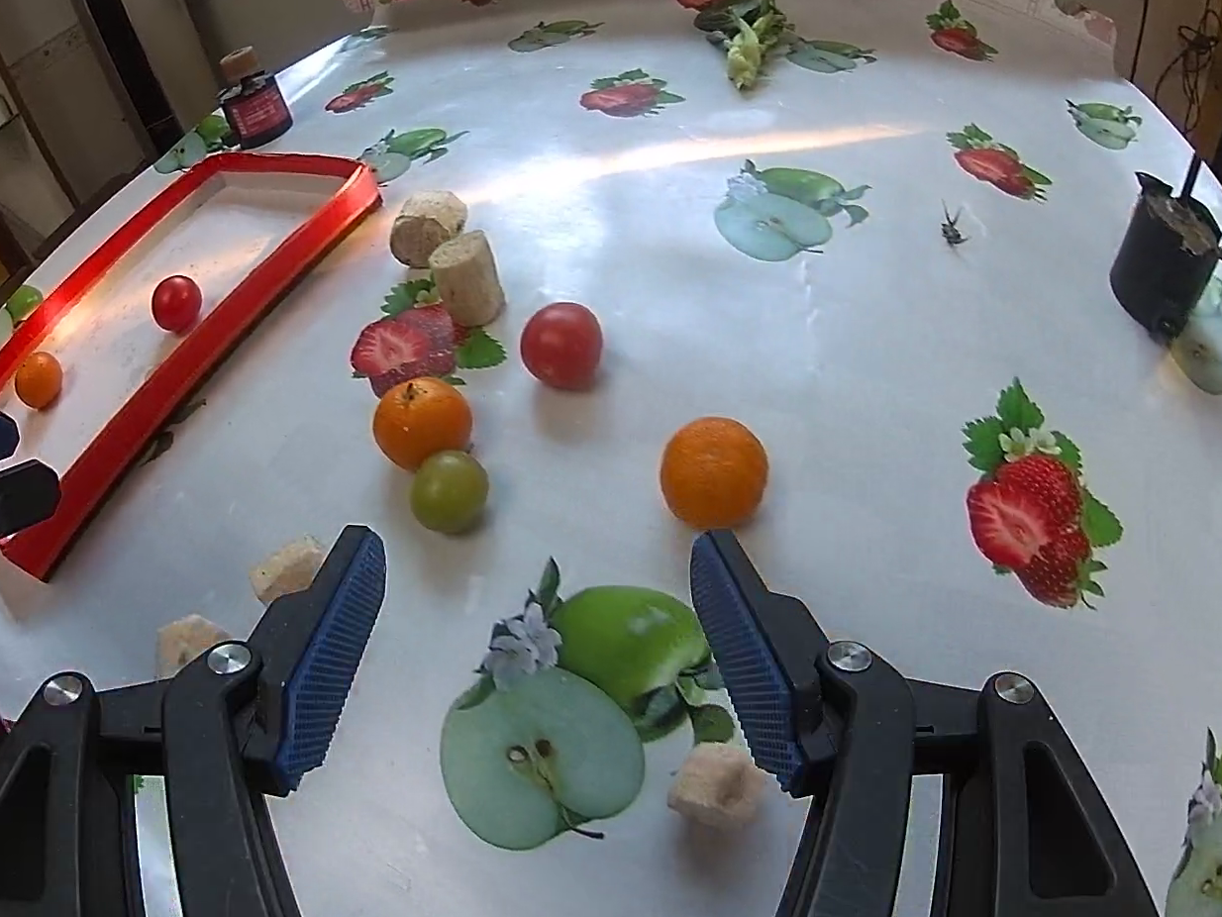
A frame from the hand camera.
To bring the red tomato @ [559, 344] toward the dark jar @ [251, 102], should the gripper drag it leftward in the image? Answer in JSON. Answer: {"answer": "yes"}
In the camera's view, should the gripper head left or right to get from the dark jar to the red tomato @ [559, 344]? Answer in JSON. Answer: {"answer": "right"}
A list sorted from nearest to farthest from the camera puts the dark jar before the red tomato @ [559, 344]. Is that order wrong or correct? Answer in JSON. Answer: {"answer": "wrong"}
